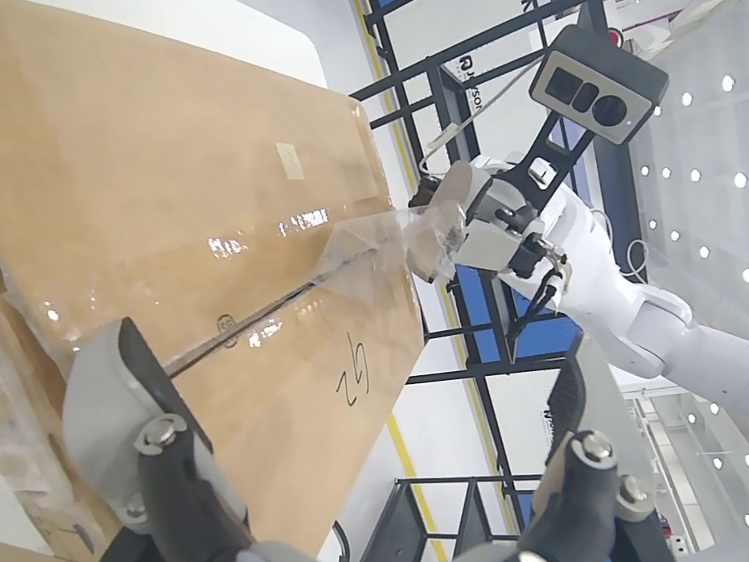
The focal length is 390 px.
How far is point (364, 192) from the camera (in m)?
0.304
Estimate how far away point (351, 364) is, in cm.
24.8
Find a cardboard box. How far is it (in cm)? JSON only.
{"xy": [82, 171], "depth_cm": 11.0}
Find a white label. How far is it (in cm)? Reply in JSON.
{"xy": [286, 150], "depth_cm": 21.2}
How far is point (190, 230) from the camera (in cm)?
14.3
